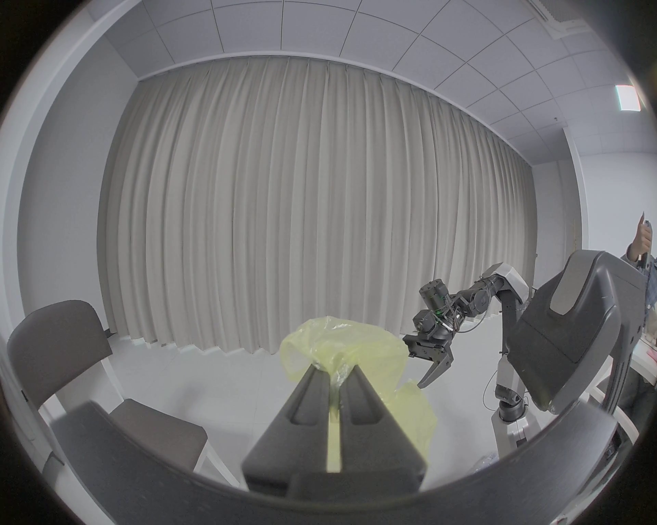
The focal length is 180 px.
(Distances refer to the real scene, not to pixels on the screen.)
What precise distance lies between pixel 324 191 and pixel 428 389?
159.5 centimetres

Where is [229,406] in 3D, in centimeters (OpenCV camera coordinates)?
(-58.1, 85.0, 77.7)

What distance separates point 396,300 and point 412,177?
43.12 inches

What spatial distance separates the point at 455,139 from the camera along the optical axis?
1.39 m

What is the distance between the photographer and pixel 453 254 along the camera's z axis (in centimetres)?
152.0

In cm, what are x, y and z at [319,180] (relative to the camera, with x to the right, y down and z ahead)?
(-6.7, -62.9, 127.2)

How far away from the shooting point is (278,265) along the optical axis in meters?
1.34

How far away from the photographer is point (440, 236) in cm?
148.0

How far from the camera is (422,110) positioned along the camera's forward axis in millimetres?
1298

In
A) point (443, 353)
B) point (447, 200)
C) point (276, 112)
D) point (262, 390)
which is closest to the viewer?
point (443, 353)

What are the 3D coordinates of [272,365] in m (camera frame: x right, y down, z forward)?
(-0.430, 0.801, 1.216)

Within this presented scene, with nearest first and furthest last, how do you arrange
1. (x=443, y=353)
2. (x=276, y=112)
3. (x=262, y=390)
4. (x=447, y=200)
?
(x=443, y=353), (x=262, y=390), (x=276, y=112), (x=447, y=200)

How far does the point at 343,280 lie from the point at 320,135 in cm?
118.0

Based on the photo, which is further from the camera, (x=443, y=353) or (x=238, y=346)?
(x=238, y=346)

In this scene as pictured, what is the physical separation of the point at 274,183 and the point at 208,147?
2.284 ft

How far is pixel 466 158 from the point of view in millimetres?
1441

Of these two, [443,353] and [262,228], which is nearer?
[443,353]

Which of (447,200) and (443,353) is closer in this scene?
(443,353)

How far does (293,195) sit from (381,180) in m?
0.72

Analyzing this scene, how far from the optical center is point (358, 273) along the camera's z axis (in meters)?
1.40

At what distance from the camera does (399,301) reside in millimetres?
1491

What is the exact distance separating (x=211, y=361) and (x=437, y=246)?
7.259ft

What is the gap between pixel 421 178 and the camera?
1356 millimetres
